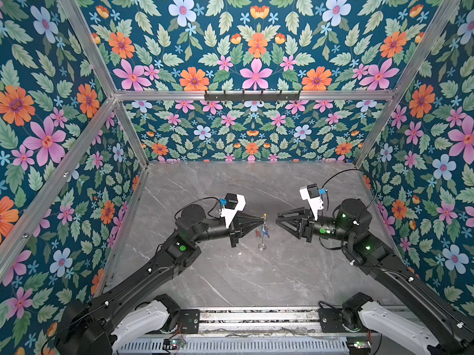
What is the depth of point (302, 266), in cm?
88.0
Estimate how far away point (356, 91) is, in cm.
95.8
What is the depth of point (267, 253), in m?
0.91
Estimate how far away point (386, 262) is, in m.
0.51
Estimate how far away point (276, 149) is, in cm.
120.7
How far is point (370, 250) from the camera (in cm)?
52.7
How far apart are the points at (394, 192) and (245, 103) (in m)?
0.77
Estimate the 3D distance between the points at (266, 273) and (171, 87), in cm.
84.8
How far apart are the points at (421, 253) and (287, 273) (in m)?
0.51
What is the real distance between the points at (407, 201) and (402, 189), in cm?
5.7
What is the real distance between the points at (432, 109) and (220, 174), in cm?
90.3
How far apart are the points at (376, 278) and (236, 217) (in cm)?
36.1
